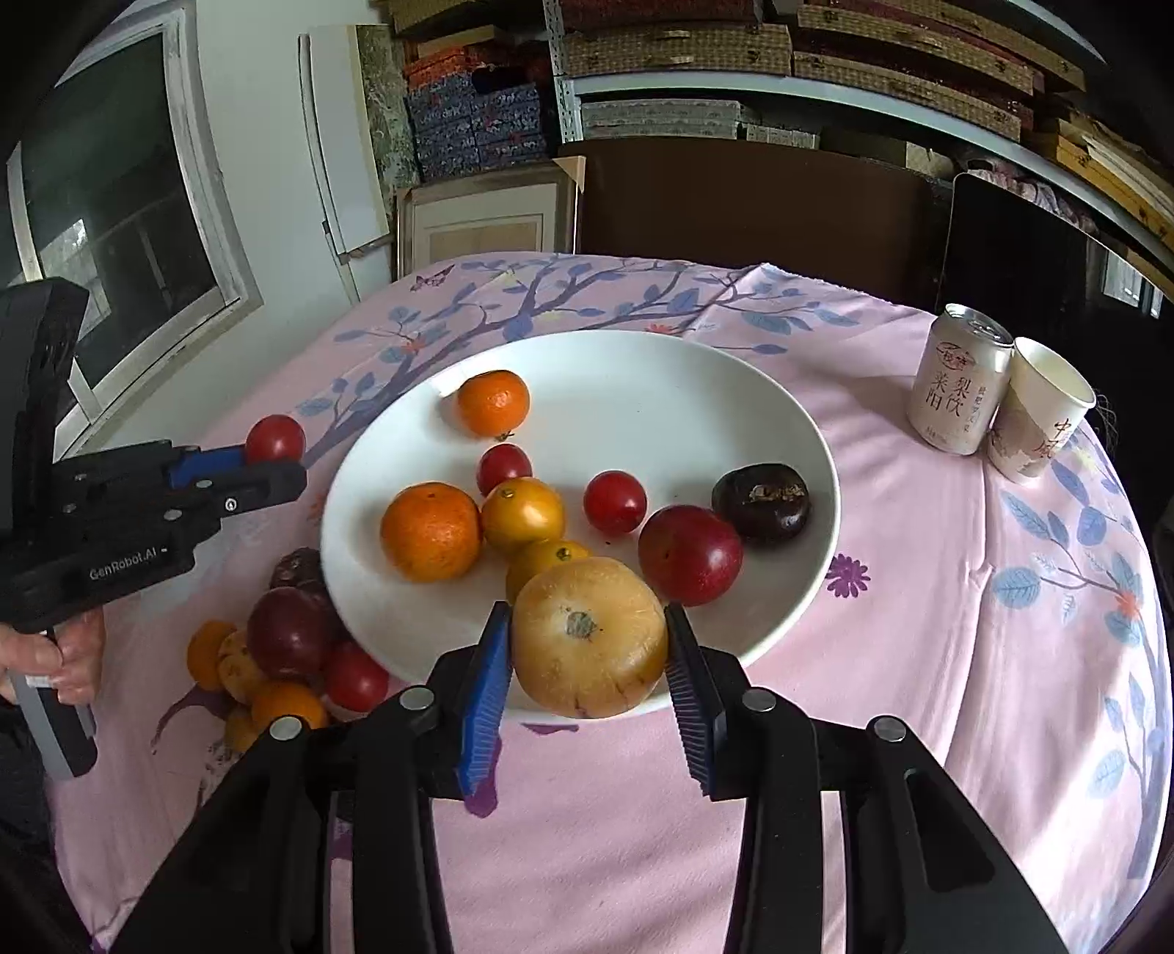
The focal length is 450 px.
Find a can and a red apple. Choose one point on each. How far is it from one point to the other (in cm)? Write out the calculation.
Can: at (960, 385), depth ~ 20.3 cm
Red apple: at (690, 555), depth ~ 16.2 cm
Offset across the image ~ 21.1 cm
Depth offset = 20.3 - 16.2 = 4.1 cm
Total distance = sqrt(offset across the image**2 + depth offset**2) = sqrt(21.1**2 + 4.1**2) = 21.5 cm
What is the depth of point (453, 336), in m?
0.389
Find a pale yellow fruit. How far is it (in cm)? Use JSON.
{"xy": [588, 634], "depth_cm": 10.3}
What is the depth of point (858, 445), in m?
0.247
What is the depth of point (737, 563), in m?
0.165
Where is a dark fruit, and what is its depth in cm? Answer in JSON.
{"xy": [764, 501], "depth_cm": 18.8}
